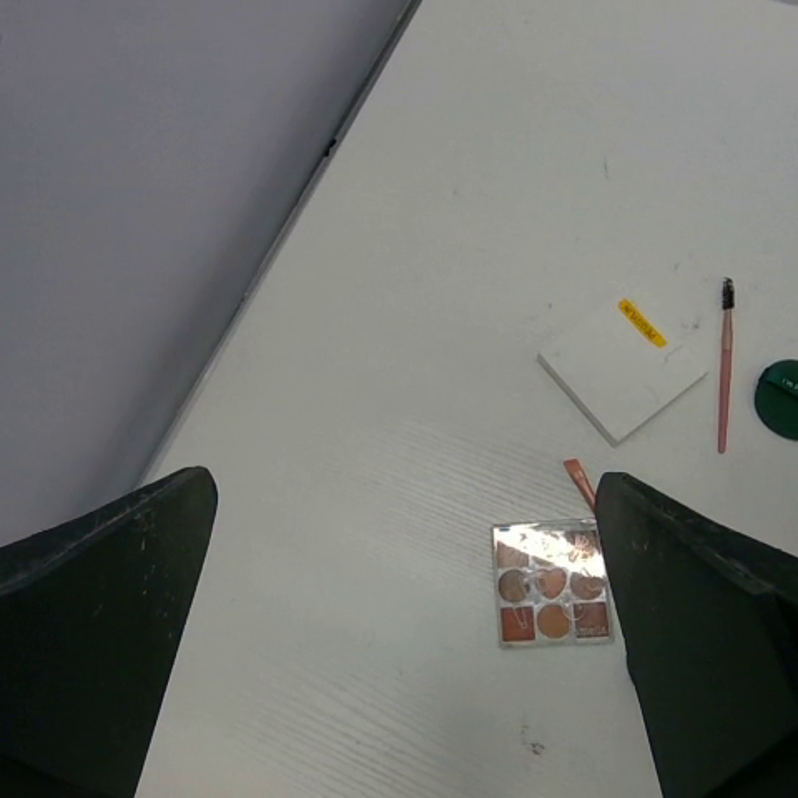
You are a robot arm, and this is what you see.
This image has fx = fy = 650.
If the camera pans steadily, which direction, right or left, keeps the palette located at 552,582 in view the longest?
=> right
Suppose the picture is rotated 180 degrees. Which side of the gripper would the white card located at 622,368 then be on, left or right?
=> left
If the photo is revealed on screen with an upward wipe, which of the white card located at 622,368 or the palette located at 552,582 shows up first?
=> the palette
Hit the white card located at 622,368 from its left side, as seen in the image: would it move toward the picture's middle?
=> no
